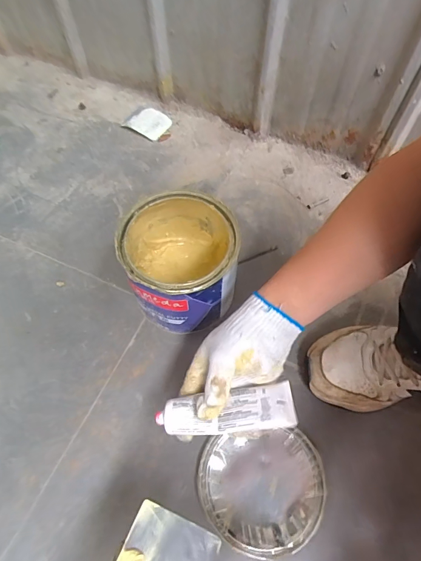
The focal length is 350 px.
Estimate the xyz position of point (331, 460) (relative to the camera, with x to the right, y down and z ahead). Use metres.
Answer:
(0.153, 0.228, 0.442)

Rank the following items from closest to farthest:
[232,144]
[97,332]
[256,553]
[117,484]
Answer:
[256,553], [117,484], [97,332], [232,144]

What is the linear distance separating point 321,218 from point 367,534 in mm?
470

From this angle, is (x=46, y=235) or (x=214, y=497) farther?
(x=46, y=235)

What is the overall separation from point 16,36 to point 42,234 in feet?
1.790

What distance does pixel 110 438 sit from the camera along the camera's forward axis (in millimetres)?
463

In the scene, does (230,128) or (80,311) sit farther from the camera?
(230,128)

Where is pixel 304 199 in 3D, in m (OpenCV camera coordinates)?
(0.176, -0.152, 0.656)

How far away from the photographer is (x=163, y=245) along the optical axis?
57.4 cm

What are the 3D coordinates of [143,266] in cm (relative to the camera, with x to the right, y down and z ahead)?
(-10.8, -2.2, 56.5)

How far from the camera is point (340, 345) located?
47.1 centimetres

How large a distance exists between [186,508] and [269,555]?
10.5 cm

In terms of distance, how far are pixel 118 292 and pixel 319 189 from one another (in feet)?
1.374

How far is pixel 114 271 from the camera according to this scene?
1.931 ft

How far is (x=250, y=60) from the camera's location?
61.1cm

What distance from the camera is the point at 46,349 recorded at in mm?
518

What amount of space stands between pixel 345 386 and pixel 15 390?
0.447 metres

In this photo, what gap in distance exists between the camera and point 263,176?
0.674 meters

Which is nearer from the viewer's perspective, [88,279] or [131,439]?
[131,439]

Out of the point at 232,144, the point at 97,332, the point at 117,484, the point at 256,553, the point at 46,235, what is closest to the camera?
the point at 256,553

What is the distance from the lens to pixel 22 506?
16.61 inches

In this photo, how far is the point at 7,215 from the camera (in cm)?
63.1

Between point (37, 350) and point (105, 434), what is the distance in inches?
6.41
